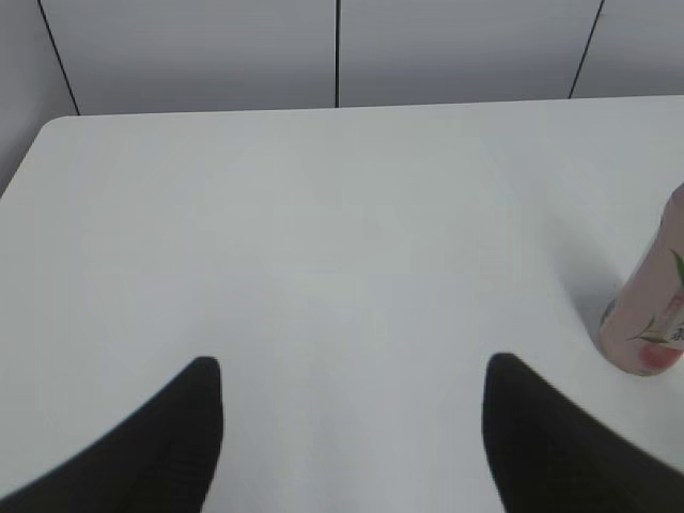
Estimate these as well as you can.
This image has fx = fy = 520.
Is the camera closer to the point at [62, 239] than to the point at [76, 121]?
yes
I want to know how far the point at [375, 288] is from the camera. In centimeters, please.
41.2
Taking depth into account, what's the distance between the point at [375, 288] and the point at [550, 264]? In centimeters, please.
15.0
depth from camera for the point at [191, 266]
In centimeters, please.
42.1
